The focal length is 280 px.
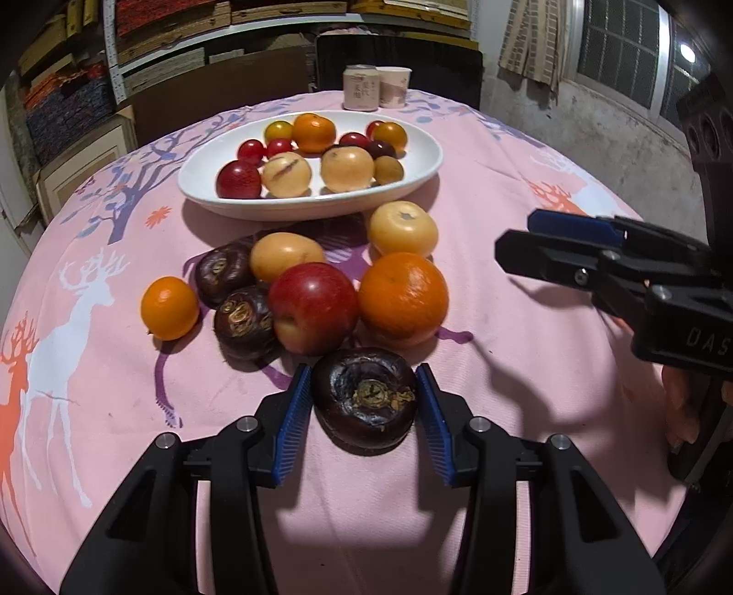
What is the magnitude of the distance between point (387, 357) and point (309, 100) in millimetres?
588

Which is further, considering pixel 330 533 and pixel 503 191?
pixel 503 191

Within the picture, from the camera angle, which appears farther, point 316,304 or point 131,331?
point 131,331

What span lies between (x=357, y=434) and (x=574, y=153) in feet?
5.402

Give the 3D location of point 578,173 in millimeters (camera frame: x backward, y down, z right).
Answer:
(-298, -193, 325)

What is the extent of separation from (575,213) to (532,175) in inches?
3.17

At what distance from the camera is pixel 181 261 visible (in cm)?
17.9

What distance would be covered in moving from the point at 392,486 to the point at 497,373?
0.252 ft

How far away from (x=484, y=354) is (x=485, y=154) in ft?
0.919

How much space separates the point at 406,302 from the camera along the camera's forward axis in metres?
0.119

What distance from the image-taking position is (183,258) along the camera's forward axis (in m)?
0.181

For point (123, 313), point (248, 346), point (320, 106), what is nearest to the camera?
point (248, 346)

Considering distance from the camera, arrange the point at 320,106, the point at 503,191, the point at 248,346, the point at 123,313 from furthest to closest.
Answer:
1. the point at 320,106
2. the point at 503,191
3. the point at 123,313
4. the point at 248,346

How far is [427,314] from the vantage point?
12.2 centimetres

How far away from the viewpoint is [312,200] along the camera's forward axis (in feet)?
0.518

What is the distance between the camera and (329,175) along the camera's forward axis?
0.195 metres

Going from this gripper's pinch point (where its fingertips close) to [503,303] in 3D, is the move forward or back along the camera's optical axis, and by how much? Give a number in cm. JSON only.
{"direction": "forward", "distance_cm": 2.8}

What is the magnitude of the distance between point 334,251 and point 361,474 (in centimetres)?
13.5

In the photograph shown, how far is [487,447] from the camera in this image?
6.5 centimetres

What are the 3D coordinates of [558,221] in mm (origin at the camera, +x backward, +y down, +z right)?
(-129, -46, 112)

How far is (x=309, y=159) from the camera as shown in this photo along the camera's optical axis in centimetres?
26.6

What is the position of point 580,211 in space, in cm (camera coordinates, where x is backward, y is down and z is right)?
(-24.2, -10.5, 25.2)

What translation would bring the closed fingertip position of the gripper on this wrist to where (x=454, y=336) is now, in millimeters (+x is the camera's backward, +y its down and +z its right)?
(-15, -16, 50)

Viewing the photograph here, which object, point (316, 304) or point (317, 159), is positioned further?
point (317, 159)

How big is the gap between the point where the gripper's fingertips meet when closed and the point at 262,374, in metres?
0.050

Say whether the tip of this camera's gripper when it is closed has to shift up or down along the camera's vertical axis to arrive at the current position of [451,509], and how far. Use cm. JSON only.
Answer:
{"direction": "down", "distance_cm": 5.3}

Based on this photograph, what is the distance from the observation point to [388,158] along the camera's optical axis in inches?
8.14
